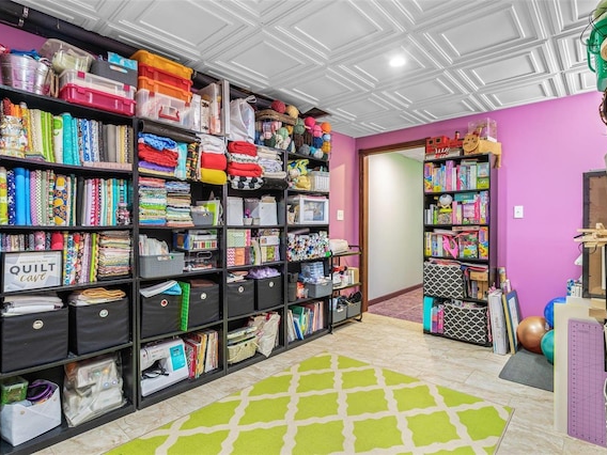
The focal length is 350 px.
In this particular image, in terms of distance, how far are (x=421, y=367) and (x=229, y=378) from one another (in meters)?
1.69

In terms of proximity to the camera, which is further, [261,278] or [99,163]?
[261,278]

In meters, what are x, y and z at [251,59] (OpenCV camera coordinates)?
(-0.40, -1.32, 2.70)

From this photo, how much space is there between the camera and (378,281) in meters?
5.59

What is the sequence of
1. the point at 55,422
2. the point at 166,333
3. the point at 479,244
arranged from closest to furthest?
1. the point at 55,422
2. the point at 166,333
3. the point at 479,244

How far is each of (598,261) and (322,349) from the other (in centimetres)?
241

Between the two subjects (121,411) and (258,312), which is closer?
(121,411)

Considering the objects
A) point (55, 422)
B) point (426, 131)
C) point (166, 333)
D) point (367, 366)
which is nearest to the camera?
point (55, 422)

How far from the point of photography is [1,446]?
1960mm

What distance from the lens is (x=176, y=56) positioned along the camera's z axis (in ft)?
8.79

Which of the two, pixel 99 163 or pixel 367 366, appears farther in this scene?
pixel 367 366

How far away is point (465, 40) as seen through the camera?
240 cm

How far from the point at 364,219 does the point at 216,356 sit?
9.67 ft

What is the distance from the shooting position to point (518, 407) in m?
2.42

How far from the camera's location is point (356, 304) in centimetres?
446

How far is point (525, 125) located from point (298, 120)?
8.01ft

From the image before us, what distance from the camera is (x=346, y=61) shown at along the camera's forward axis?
2719mm

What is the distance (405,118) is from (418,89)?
887mm

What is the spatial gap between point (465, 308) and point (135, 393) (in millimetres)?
3225

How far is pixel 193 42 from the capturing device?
2460 mm

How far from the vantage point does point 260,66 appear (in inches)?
112

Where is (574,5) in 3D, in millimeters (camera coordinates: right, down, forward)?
(1584, -1295, 2007)

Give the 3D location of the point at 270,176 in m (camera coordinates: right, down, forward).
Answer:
(-0.31, -0.48, 3.26)
